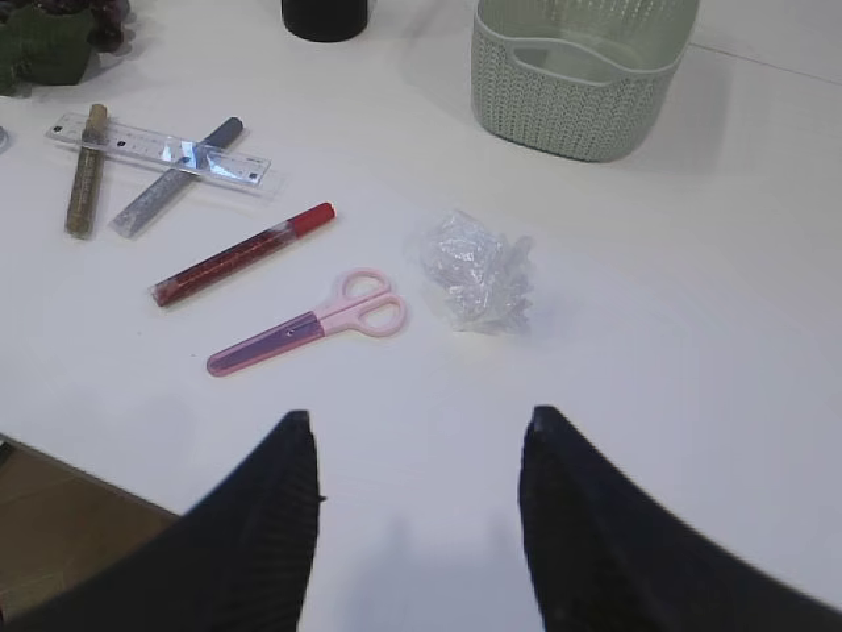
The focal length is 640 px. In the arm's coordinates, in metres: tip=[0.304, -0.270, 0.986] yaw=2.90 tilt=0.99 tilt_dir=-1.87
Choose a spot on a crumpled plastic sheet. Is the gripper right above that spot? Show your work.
Crumpled plastic sheet: pixel (476, 270)
Spot straight below the gripper: (368, 595)
Offset right in the picture: about 0.062 m
Offset up in the picture: about 0.179 m
Picture right, in the arm's axes = (cos(yaw), sin(yaw)) = (cos(2.90), sin(2.90)) = (-0.971, 0.239)
Picture up, in the arm's axes = (-sin(yaw), cos(yaw)) = (-0.239, -0.971)
Move = offset right * picture right + offset up * picture up = 0.062 * (-0.971, 0.239) + 0.179 * (-0.239, -0.971) = (-0.103, -0.159) m
Goal = tip + move = (0.304, -0.270) + (-0.103, -0.159) = (0.201, -0.429) m
Length of the move = sqrt((-0.103)^2 + (-0.159)^2) = 0.189 m
Lined up (within 0.02 m)? 0.189 >= 0.02, so no
